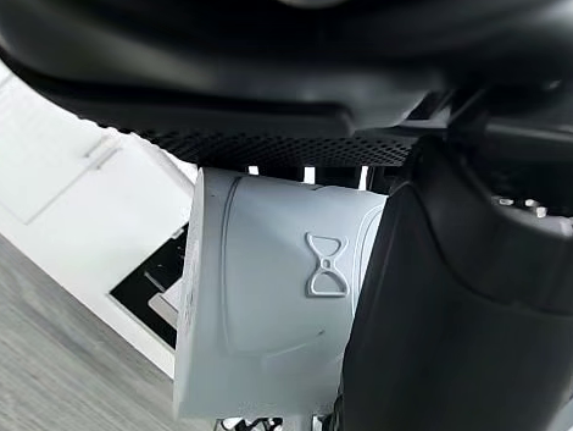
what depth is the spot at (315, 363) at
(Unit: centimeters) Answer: It's roughly 9.4 centimeters from the lens.
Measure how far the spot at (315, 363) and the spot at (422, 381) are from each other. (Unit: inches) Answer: Around 1.4 inches, point to point.
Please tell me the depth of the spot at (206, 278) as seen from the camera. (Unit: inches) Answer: I'd estimate 3.7 inches.
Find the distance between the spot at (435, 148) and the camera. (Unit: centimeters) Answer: 6.1 centimeters.
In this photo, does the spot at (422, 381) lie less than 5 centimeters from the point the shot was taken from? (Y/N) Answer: N.
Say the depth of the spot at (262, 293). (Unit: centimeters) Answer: I'd say 9.5 centimeters.
